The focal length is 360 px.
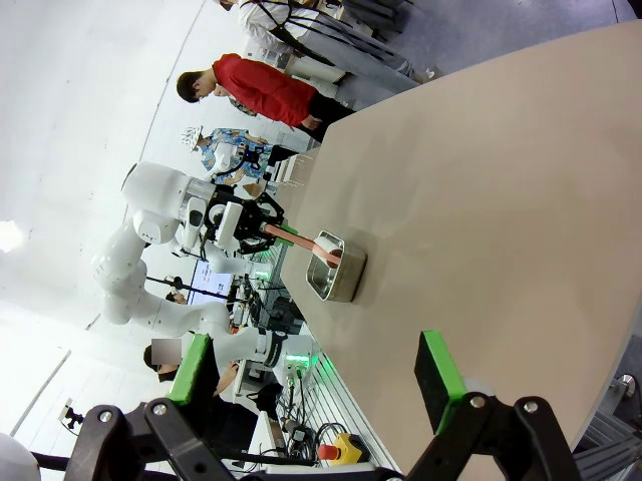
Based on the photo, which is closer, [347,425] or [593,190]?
[593,190]

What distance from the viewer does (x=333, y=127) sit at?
121.4 cm

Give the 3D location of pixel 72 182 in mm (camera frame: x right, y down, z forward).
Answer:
(-3275, -837, 3886)

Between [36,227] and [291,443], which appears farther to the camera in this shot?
[36,227]

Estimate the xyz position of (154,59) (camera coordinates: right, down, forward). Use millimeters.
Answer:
(-2216, -2459, 3955)

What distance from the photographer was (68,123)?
375.2 cm

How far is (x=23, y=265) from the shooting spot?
379.0cm

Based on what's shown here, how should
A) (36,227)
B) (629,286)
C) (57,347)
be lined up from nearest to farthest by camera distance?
1. (629,286)
2. (57,347)
3. (36,227)

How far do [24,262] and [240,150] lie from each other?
3.583 m

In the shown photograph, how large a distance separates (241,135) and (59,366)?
3.082 m

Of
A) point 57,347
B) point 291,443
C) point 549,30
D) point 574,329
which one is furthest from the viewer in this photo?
point 57,347

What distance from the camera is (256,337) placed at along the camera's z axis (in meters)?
1.143

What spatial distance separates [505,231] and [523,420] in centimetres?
34.6

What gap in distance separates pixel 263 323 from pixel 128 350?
8.767ft

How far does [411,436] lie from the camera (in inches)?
16.64

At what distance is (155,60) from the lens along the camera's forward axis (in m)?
3.962

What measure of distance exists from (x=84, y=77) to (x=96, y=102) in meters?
0.449

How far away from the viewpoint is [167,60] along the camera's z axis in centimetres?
400.3

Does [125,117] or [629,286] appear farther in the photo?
[125,117]

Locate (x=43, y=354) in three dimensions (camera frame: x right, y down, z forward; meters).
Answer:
(-3.064, 1.173, 2.995)

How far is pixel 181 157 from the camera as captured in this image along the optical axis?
4.275 m

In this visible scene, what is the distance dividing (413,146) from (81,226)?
4.731 m

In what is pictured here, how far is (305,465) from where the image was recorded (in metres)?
0.855
